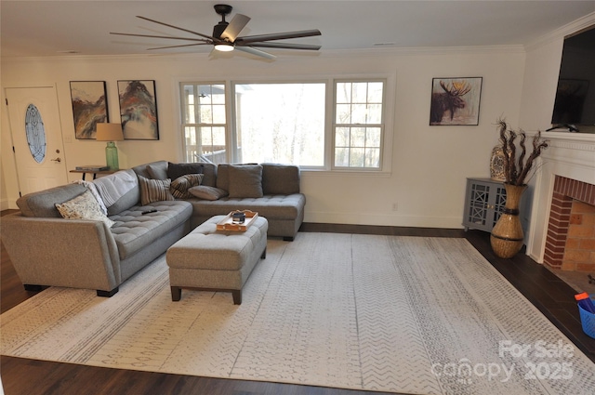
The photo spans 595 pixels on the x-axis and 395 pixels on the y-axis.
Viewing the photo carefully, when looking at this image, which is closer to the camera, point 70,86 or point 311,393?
point 311,393

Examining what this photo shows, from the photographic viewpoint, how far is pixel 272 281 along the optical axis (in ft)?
11.1

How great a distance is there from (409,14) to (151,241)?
3260 mm

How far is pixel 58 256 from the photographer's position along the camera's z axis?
299 centimetres

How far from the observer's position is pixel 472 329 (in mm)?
2609

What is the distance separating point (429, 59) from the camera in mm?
4746

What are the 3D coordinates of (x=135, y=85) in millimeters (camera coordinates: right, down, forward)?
(-2489, -1726, 5391)

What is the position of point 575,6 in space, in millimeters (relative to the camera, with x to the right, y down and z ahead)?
(2349, -1616, 2965)

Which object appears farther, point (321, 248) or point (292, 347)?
point (321, 248)

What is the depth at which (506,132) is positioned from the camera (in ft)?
15.3

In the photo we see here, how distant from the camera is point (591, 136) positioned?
3006 mm

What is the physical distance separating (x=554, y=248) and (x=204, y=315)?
3.54 metres

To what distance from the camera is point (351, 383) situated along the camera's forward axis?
6.83 ft

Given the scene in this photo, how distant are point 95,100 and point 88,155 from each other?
90cm

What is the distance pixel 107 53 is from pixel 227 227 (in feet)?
12.2

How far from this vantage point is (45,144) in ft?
19.1

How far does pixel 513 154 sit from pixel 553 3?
4.83 ft

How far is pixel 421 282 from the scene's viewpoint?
338 centimetres

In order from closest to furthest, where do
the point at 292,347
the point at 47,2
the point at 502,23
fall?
1. the point at 292,347
2. the point at 47,2
3. the point at 502,23

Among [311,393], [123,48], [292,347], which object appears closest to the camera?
[311,393]

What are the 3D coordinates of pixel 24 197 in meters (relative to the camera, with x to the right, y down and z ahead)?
(-2.33, 0.00, 3.01)

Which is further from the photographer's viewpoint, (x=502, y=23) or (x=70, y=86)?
(x=70, y=86)

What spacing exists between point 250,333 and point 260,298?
503mm
